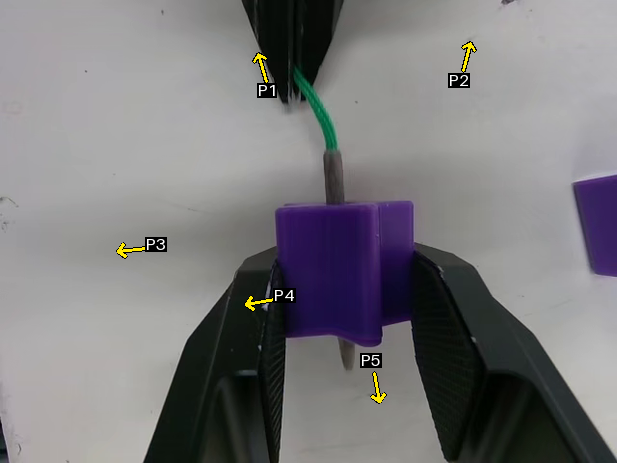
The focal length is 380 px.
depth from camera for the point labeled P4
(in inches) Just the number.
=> 2.7
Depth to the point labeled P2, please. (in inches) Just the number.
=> 4.4
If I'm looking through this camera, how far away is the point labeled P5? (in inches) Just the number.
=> 3.4
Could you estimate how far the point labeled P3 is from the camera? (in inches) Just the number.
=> 4.1
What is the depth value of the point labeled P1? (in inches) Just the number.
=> 4.2
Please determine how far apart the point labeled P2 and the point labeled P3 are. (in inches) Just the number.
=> 4.7
